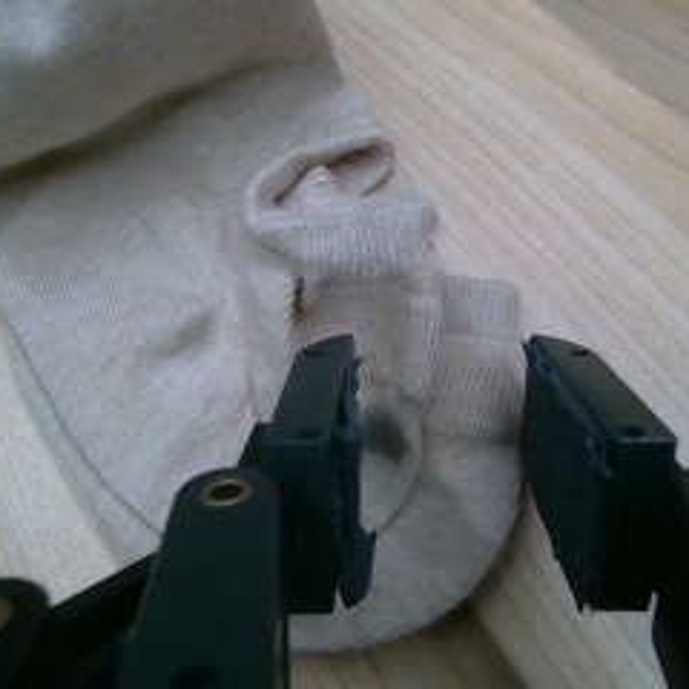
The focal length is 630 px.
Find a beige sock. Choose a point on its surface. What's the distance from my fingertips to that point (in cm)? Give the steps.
Where the fingertips would meet: pixel (435, 380), depth ≈ 11.2 cm
Beige sock: pixel (202, 219), depth ≈ 12.0 cm
Forward = object depth - fingertip depth = 12.0 - 11.2 = 0.8 cm
Right of the fingertips ≈ -4.4 cm
Down from the fingertips ≈ -3.1 cm
Straight-line distance = √(forward² + right² + down²) = √(0.8² + (-4.4)² + (-3.1)²) = 5.4 cm
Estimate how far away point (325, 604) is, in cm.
6.8
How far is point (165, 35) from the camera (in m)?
0.11
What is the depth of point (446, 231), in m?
0.14
